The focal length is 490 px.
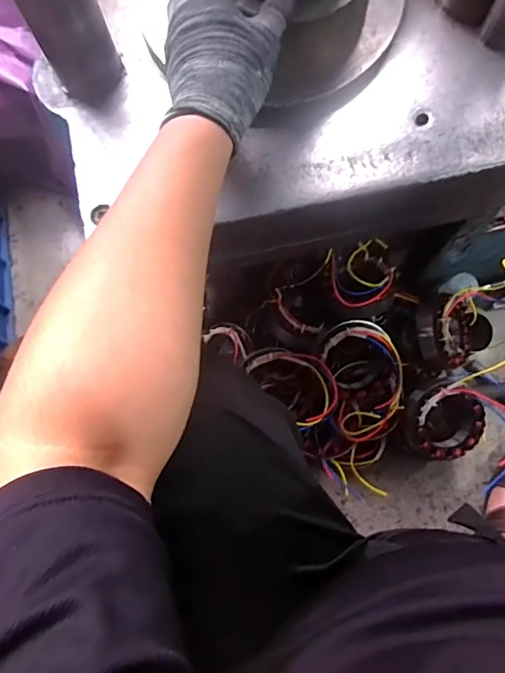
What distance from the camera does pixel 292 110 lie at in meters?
0.496

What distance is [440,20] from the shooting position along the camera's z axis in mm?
500

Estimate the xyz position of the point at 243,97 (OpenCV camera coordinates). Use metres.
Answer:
(-0.006, -0.175, 0.361)

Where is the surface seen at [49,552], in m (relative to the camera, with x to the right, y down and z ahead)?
(-0.090, 0.096, 0.219)

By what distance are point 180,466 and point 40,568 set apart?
0.129 metres

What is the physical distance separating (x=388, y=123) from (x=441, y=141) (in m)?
0.054

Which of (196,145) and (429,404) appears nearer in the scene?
(196,145)

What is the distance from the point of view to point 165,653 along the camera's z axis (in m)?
0.217

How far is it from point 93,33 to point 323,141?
0.762ft

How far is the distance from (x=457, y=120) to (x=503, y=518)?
1.933ft

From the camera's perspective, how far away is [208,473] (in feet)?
1.140

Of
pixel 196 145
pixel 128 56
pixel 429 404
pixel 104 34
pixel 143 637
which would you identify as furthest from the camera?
pixel 429 404

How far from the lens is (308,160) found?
475 mm

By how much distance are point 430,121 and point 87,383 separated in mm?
417

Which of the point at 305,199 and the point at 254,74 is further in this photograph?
the point at 305,199

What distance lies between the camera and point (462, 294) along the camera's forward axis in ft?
2.386

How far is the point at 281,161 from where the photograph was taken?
1.562 feet

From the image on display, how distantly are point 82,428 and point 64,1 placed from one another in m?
0.374

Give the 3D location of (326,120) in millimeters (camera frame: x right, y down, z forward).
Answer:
(73, -214, 487)

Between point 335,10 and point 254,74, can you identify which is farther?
point 335,10

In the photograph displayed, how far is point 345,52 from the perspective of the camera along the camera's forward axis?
18.29 inches

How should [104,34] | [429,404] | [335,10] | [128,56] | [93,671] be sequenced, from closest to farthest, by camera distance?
1. [93,671]
2. [335,10]
3. [104,34]
4. [128,56]
5. [429,404]

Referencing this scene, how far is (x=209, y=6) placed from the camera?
1.183 ft
